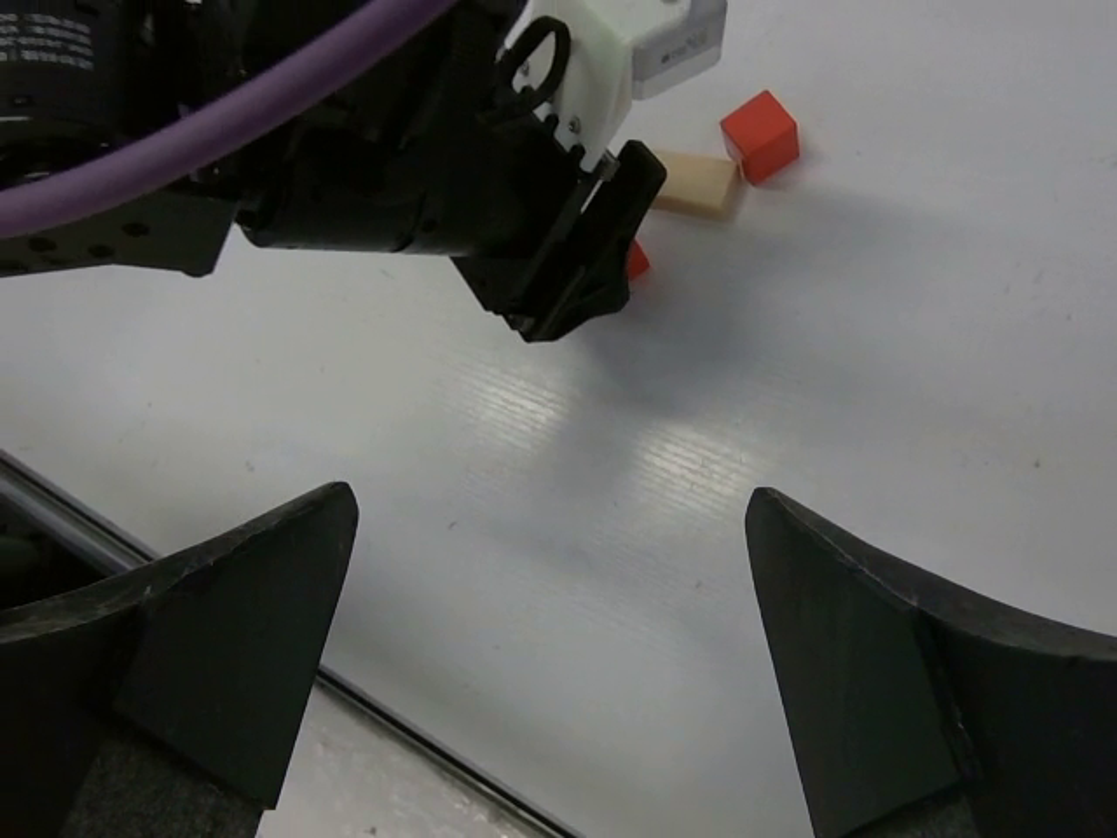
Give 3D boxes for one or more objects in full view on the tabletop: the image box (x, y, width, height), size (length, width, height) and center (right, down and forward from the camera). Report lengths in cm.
- red cube: [721, 91, 78, 94]; [3.2, 2.8, 3.3]; [10.7, -14.6, 36.0] cm

